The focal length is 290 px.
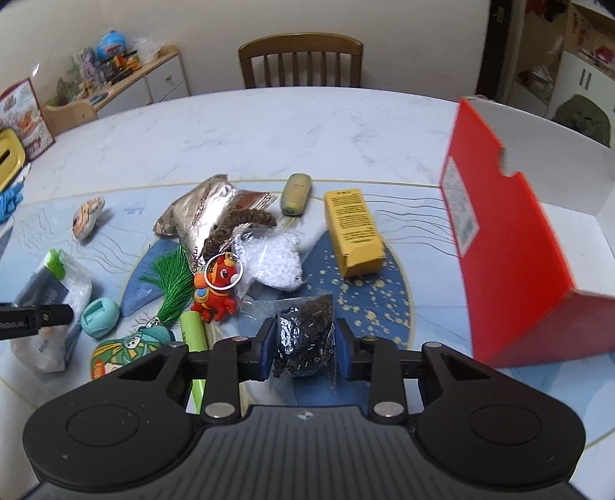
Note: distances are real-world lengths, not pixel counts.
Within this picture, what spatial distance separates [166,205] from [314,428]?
302 millimetres

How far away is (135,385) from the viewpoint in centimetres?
5.9

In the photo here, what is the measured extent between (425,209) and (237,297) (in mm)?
195

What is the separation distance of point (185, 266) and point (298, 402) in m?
0.146

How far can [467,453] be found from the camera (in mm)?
38

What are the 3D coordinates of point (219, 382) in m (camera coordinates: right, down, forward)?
(-0.022, 0.033, 0.068)

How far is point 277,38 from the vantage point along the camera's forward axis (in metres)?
0.800

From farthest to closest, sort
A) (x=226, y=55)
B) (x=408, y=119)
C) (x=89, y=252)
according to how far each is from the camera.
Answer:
(x=226, y=55) → (x=408, y=119) → (x=89, y=252)

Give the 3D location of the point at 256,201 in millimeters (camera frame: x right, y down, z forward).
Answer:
(-41, -48, 244)

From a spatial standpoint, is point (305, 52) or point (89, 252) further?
point (305, 52)

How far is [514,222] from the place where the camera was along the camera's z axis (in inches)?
5.44

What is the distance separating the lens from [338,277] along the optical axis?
22.5cm

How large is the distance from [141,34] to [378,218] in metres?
1.311

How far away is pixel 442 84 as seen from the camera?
96.8 cm

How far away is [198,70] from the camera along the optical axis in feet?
3.229

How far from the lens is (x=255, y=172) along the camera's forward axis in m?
0.314

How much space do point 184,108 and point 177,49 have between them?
0.774 meters

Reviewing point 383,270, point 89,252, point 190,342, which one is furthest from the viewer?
point 89,252

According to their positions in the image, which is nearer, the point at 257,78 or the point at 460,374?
the point at 460,374

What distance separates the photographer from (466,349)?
0.180 meters

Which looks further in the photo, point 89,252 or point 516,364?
point 89,252

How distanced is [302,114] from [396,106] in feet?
0.532

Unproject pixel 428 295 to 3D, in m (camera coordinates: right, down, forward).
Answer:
(0.097, 0.029, 0.209)
